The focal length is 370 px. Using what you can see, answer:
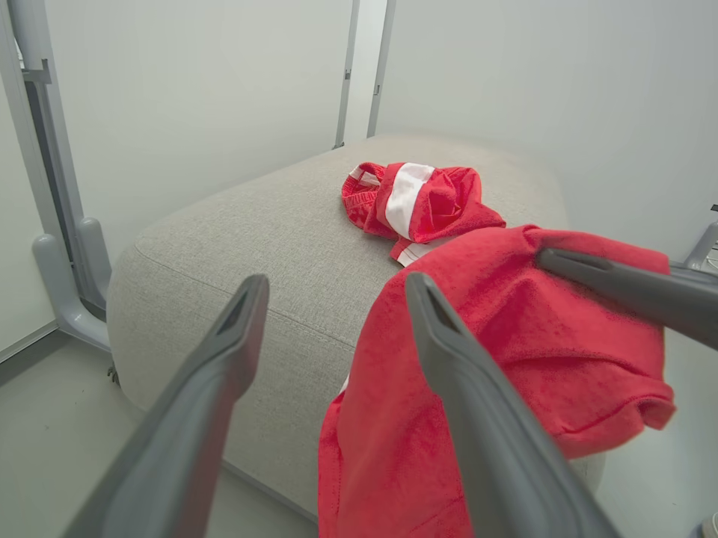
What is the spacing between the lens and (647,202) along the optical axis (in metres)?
1.192

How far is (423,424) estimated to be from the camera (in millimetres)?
184

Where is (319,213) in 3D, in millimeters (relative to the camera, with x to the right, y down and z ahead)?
(-50, -72, 467)

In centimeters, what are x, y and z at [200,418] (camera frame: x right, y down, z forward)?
(-2.8, 2.7, 6.5)

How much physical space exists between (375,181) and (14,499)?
65.8 centimetres

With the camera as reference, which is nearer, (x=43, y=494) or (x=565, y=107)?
(x=43, y=494)

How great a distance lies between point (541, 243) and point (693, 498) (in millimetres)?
726

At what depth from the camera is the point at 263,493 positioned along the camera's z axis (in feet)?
1.706

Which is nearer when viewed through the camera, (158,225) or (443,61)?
(158,225)

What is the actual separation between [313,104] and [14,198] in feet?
3.037

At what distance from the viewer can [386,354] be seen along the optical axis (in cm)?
20.0

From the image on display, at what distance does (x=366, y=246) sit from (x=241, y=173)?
721 mm

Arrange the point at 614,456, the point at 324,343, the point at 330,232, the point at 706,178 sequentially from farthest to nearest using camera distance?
1. the point at 706,178
2. the point at 614,456
3. the point at 330,232
4. the point at 324,343

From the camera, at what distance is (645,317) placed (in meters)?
0.148

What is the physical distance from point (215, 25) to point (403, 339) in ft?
2.807

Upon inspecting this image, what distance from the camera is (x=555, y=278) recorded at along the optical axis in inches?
6.57

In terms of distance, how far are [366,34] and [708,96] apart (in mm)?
1077

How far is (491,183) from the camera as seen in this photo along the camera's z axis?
68.8 cm

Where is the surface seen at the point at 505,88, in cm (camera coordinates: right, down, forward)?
(48.5, -59.7, 119.0)

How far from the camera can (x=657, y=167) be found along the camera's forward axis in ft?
3.732

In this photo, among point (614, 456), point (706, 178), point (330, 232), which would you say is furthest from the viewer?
point (706, 178)

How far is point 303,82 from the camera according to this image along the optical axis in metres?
1.132
